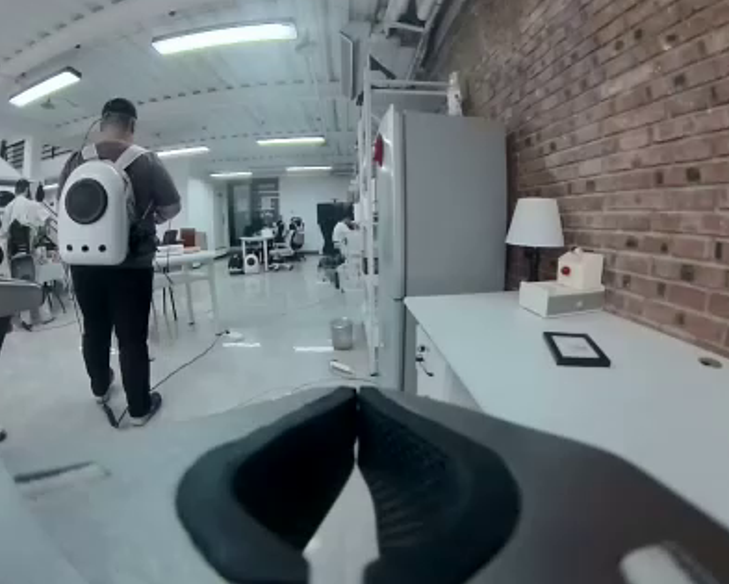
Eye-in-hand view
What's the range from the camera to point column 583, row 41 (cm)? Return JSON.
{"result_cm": 56.8}
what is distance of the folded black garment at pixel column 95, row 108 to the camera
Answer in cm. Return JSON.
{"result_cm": null}
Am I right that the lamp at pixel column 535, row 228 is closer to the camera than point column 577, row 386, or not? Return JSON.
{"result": false}
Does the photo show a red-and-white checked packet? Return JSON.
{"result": false}
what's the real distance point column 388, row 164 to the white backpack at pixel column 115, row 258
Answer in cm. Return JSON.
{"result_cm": 120.4}
